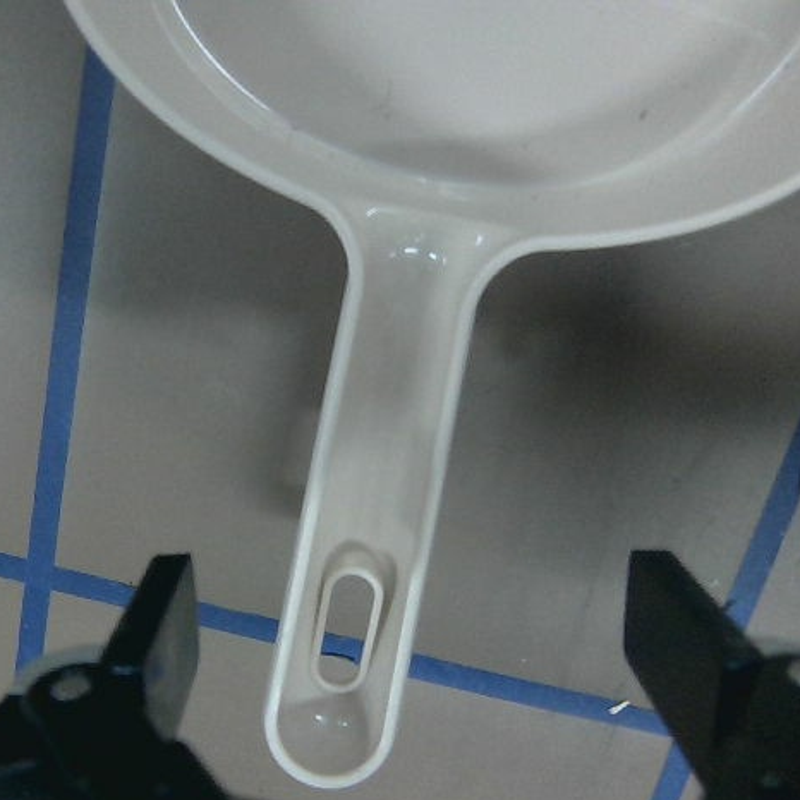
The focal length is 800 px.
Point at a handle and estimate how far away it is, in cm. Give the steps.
Location: (419, 270)
Opposite edges: (341, 784), (424, 215)
Apparent size = √((424 - 341)² + (784 - 215)²) = 575 px
Physical size ≈ 15.5 cm
Depth = focal length × physical size / apparent size = 800 × 15.5 / 575 = 21.6 cm
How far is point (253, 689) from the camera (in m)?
0.298
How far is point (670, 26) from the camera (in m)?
0.221
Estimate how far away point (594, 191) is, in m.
0.229
